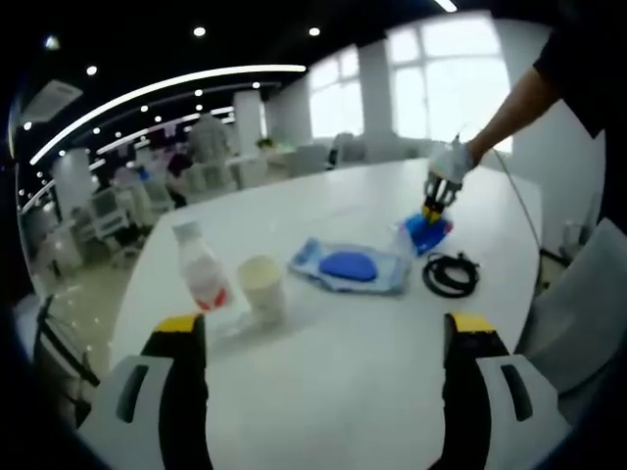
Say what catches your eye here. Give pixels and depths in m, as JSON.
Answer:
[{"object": "bottle", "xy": [202, 266], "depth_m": 0.208}]

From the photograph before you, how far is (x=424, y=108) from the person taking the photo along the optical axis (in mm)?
2139

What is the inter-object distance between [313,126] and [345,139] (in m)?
2.069

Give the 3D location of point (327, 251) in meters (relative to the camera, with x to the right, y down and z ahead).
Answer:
(0.013, 0.044, 0.433)

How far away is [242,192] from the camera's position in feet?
3.293

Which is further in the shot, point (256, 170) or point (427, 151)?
point (256, 170)

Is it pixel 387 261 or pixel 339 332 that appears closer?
pixel 339 332

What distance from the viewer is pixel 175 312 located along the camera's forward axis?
0.944 feet

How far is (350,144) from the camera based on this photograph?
237.3 centimetres

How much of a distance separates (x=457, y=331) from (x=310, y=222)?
1.762 ft

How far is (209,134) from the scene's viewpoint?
2.072 meters

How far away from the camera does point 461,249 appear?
40.0cm

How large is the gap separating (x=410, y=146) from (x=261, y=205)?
8.335 feet

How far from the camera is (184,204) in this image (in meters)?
1.908

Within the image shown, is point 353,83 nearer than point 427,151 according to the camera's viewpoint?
No

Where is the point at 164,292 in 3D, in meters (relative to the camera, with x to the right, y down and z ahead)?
(-0.333, 0.132, 0.333)

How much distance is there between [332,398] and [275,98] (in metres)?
6.706

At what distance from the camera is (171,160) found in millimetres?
1806
